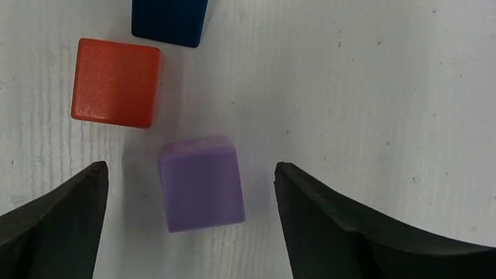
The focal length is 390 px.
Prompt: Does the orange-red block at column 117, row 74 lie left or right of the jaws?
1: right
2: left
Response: 2: left

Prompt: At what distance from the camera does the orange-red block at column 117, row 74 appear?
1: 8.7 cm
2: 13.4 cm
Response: 2: 13.4 cm

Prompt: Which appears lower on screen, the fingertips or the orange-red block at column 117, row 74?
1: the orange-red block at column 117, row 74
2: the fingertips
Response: 2: the fingertips

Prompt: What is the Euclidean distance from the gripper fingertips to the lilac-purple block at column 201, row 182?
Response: 1.2 cm

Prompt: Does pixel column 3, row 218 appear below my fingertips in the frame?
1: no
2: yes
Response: 2: yes

